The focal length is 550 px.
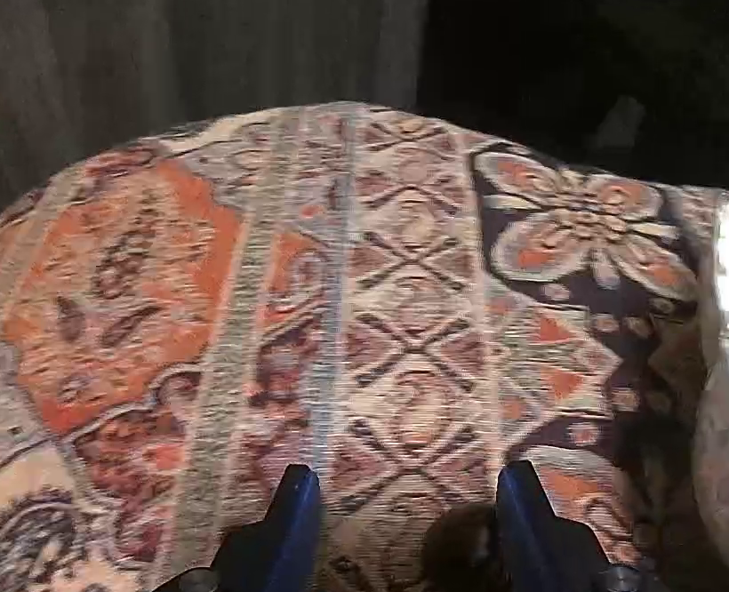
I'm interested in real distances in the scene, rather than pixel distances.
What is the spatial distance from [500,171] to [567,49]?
0.662ft

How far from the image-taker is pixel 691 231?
0.221 meters

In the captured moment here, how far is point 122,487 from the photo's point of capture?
5.48 inches

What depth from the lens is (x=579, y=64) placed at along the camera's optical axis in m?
0.367

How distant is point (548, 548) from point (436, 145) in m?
0.210

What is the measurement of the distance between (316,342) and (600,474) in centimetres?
9.9

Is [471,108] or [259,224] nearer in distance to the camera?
[259,224]

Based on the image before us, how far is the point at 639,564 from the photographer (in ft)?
0.419

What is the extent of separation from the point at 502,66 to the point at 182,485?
399 mm

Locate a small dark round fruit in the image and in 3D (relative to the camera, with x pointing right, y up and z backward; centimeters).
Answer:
(466, 545), at (2.6, -6.5, -13.1)

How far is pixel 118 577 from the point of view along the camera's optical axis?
122 mm

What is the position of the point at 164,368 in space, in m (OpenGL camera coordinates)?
(-0.065, -0.022, -0.167)

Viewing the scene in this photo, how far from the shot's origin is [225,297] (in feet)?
0.616

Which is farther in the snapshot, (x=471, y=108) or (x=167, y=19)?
(x=471, y=108)

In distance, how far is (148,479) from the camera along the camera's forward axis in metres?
0.141

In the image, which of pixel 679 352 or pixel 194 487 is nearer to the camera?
pixel 194 487

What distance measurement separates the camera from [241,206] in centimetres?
22.0

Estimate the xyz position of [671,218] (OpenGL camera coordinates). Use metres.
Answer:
(0.143, 0.039, -0.227)
